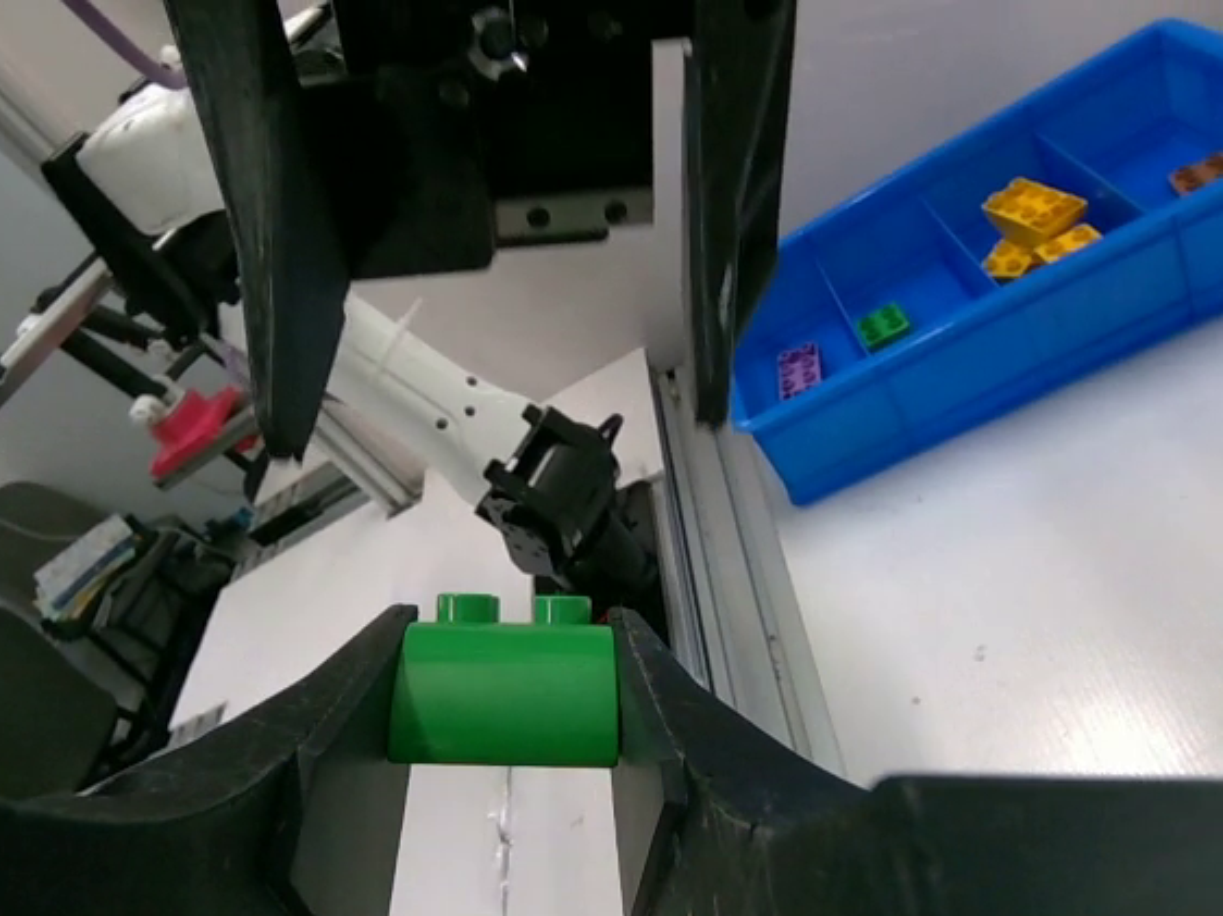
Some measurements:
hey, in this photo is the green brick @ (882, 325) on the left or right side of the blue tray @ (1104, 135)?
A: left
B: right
A
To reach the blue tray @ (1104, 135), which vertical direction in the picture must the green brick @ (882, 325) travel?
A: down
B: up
B
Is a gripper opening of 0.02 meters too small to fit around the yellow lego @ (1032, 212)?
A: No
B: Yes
B
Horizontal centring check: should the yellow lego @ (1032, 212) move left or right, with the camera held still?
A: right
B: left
B
